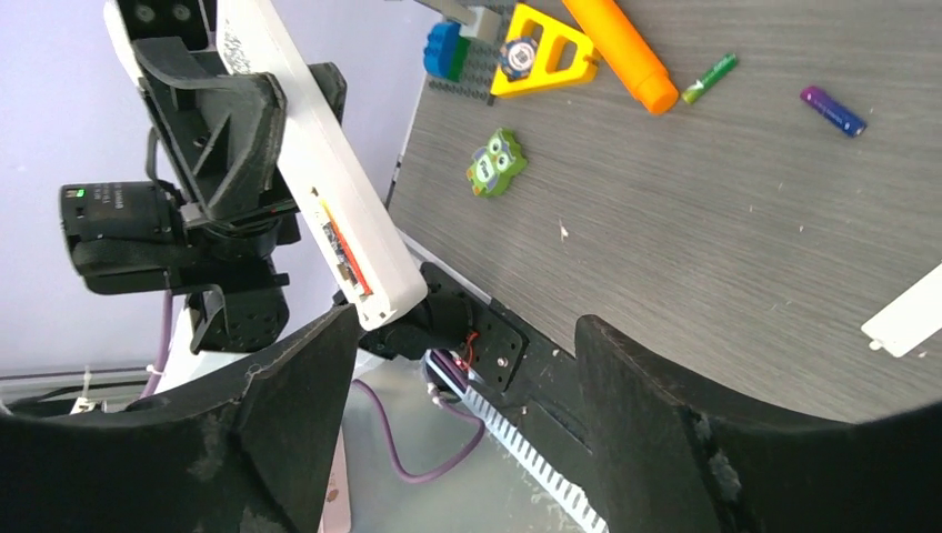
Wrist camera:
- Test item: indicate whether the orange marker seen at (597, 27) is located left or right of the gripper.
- Right.
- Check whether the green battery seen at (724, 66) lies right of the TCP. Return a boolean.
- True
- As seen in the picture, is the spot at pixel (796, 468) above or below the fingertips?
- Below.
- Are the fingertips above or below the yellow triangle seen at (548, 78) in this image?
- Below.
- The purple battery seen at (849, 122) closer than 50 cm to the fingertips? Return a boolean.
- True
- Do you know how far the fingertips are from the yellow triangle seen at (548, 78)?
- 38.5 cm.
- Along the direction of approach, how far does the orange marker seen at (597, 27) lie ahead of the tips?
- 33.4 cm.
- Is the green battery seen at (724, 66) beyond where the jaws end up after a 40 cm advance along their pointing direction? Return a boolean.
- False
